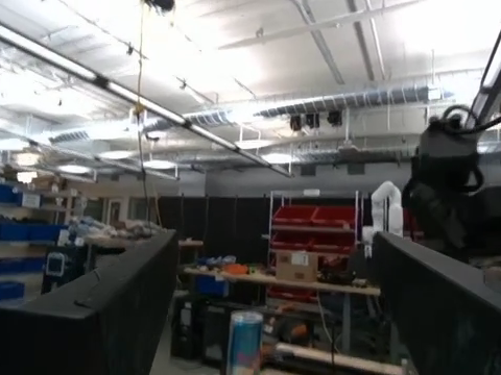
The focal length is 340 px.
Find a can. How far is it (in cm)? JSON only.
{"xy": [249, 318], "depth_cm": 53.5}
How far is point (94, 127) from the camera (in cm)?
470.7
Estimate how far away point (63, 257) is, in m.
3.639
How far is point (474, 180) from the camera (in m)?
0.383
